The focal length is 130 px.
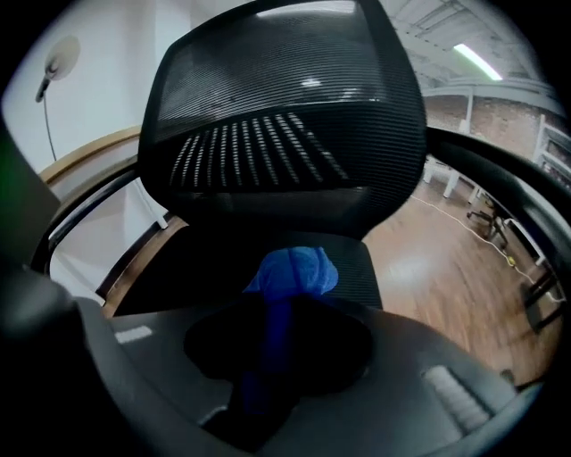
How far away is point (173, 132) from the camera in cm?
17.6

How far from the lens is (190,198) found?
0.25 meters

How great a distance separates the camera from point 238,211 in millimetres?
264

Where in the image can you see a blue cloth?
(292, 272)

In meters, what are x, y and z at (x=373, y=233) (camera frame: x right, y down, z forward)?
(0.647, 0.054, 0.864)

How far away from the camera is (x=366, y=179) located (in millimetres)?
145

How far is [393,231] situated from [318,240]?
3.184 ft

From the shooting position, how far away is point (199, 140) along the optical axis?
0.600 ft

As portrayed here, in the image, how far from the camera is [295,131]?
0.15 m

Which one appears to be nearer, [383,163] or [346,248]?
[383,163]

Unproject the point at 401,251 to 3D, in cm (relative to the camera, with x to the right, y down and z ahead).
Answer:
(77.7, 16.6, 70.9)

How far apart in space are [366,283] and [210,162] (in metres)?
0.32

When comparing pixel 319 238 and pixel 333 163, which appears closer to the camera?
pixel 333 163

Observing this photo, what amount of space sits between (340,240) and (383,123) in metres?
0.20

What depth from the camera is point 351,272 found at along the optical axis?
7.98 inches

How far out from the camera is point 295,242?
0.864 feet

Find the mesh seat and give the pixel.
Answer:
(361, 268)

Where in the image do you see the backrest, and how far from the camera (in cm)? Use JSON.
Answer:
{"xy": [285, 106], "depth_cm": 13.8}

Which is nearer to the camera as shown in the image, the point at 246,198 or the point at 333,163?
the point at 333,163

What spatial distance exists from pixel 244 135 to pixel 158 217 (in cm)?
146.5
